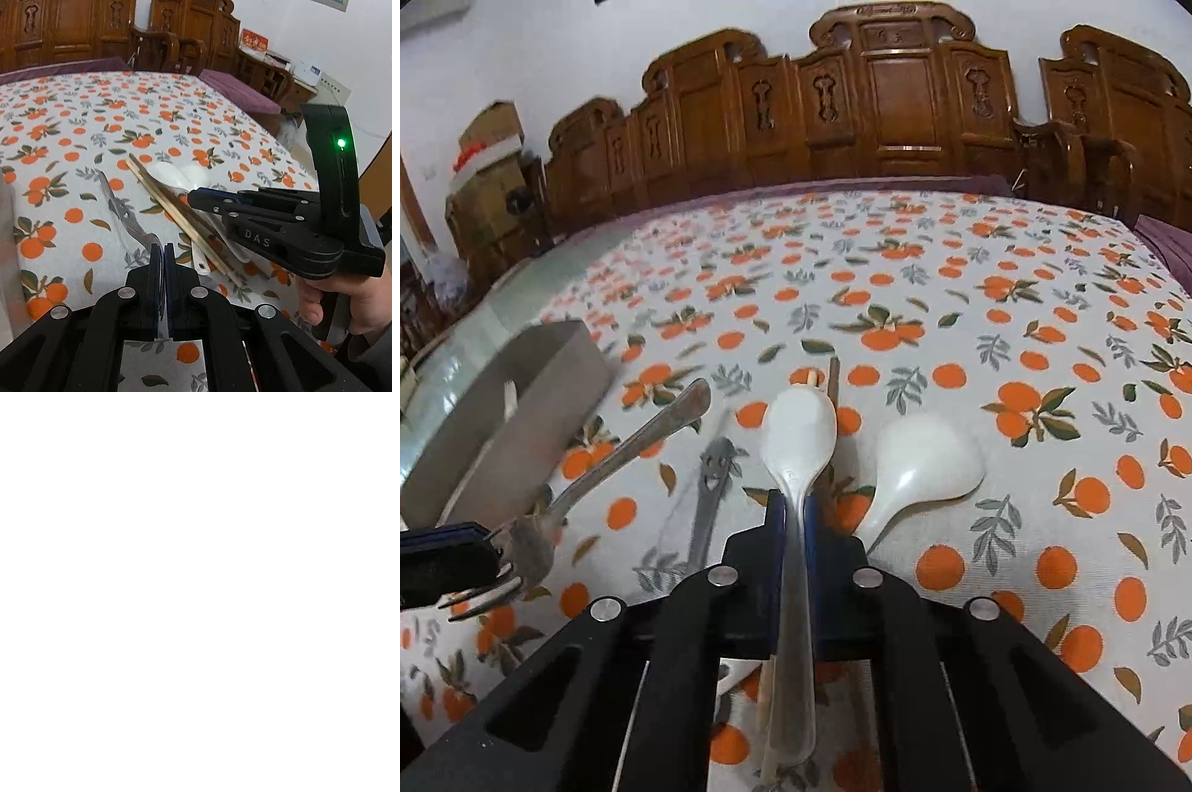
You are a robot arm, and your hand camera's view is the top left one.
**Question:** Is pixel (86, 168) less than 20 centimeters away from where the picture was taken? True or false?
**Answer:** false

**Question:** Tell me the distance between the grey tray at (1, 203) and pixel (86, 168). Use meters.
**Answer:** 0.128 meters

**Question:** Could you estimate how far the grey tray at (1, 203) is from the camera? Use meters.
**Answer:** 0.141 meters

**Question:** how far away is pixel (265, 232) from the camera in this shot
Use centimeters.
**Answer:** 13.0 centimeters

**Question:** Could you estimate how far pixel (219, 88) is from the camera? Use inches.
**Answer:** 36.9 inches

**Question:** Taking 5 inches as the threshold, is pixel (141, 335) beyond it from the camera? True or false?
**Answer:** false

